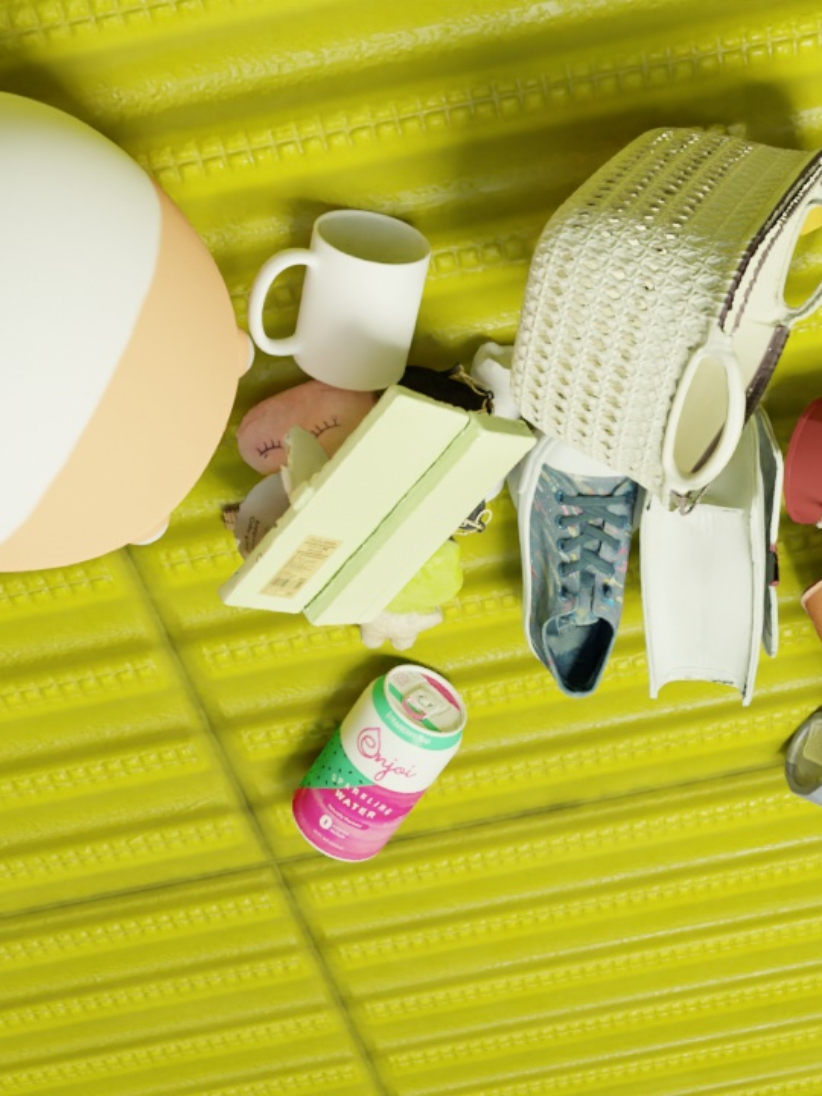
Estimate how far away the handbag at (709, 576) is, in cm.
101.2
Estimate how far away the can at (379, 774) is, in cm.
114.5
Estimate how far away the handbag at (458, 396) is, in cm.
95.5
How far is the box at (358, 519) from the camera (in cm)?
88.3
